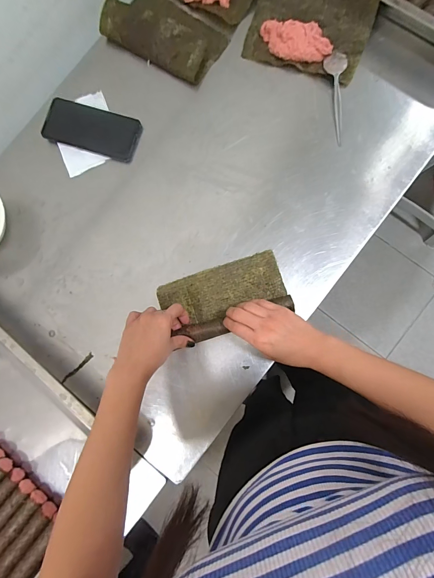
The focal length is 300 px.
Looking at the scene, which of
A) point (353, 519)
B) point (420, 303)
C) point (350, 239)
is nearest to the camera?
point (353, 519)

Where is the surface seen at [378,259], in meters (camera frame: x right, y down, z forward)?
(0.658, -0.119, 1.220)

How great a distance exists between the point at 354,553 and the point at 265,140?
53.1 cm

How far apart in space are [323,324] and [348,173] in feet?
2.530

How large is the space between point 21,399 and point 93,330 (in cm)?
15.7

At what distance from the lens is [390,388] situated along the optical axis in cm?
32.0

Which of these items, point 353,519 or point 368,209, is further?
point 368,209

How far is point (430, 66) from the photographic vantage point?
51.8cm

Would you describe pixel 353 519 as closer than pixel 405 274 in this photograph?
Yes

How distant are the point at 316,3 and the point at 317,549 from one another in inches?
29.33

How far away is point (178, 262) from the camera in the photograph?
1.666 feet

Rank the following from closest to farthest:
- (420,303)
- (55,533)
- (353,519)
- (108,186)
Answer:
(353,519)
(55,533)
(108,186)
(420,303)

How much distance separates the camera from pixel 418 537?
0.435ft

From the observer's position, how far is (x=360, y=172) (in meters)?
0.497

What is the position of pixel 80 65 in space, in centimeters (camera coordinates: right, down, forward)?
(-24.5, -40.0, 57.0)

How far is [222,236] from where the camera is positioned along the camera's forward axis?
0.505 metres

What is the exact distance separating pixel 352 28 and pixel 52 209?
1.974 ft

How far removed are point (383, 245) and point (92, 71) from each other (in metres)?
1.137

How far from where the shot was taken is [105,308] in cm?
50.7

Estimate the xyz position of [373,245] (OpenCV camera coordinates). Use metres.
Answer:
(0.639, -0.177, 1.221)

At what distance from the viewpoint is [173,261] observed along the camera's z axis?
510 millimetres

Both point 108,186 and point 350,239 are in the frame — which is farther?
point 108,186

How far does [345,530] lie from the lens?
15.2cm
